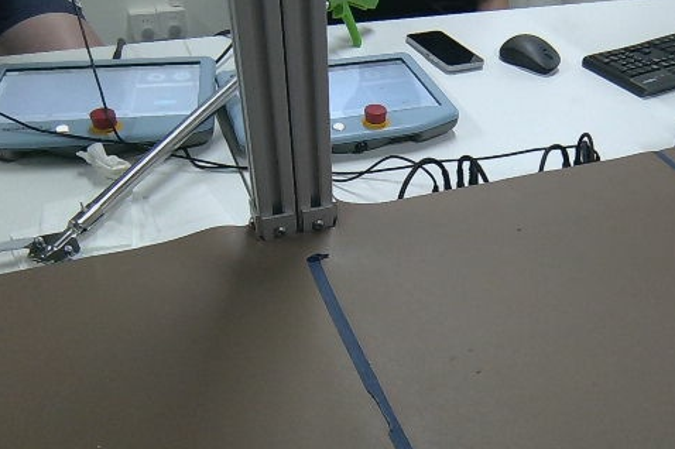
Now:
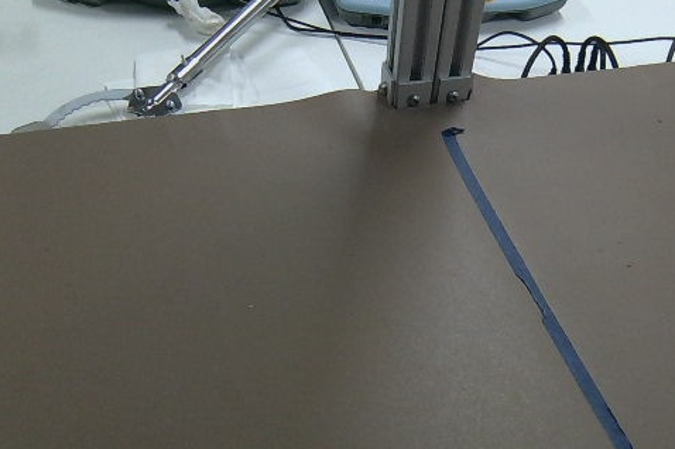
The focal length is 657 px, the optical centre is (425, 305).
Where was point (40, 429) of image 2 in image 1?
out of view
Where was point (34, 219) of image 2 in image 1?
out of view
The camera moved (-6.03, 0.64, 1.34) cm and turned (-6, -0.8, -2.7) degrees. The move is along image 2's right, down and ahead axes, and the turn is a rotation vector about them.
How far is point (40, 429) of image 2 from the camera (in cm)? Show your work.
Match in image 1: out of view, so can't triangulate
Depth ≈ 32.3 cm
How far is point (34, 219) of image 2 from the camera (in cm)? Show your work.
Match in image 1: out of view, so can't triangulate
Depth ≈ 40.4 cm
